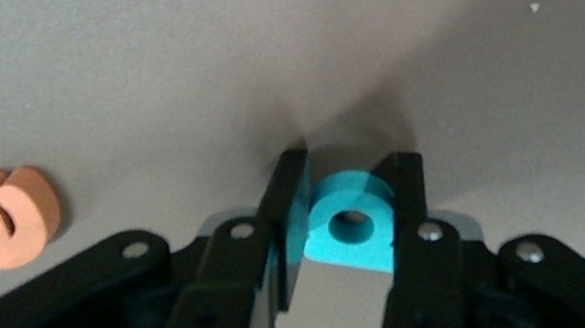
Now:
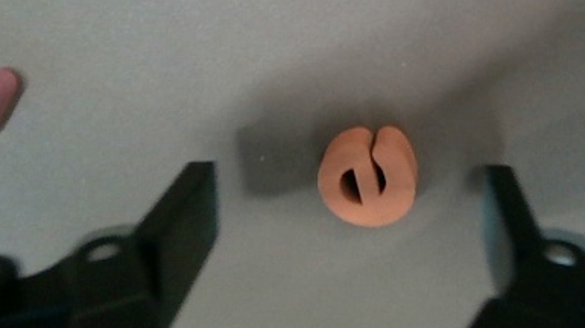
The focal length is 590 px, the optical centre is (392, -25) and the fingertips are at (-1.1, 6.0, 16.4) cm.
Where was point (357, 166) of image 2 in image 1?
out of view
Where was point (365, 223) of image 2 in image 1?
out of view
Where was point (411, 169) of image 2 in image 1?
[40, 210]
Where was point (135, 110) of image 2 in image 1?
out of view
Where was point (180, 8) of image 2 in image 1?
out of view
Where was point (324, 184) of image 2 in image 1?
out of view
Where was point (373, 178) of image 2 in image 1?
[0, 222]
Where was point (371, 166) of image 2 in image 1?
out of view
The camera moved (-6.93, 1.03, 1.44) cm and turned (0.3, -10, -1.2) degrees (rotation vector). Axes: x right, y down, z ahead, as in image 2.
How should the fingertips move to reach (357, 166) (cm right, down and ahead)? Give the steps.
In image 1: out of view, so can't triangulate
Depth ≈ 14.9 cm
Right of the camera = (x - centre x) · depth / focal length = (357 - 392) · 14.9 / 590 = -0.9 cm
Down from the camera = (y - centre y) · depth / focal length = (166 - (-25)) · 14.9 / 590 = 4.8 cm
From the fingertips = (right, down, depth) - fingertips = (-0.9, 4.8, 14.9) - (-1.1, 6.0, 16.4) = (0.2, -1.2, -1.5) cm
Between the fingers? maybe
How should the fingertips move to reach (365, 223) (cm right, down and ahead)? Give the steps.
In image 1: out of view, so can't triangulate
Depth ≈ 15.4 cm
Right of the camera = (x - centre x) · depth / focal length = (365 - 392) · 15.4 / 590 = -0.7 cm
Down from the camera = (y - centre y) · depth / focal length = (223 - (-25)) · 15.4 / 590 = 6.5 cm
From the fingertips = (right, down, depth) - fingertips = (-0.7, 6.5, 15.4) - (-1.1, 6.0, 16.4) = (0.4, 0.5, -1.0) cm
Between the fingers? yes
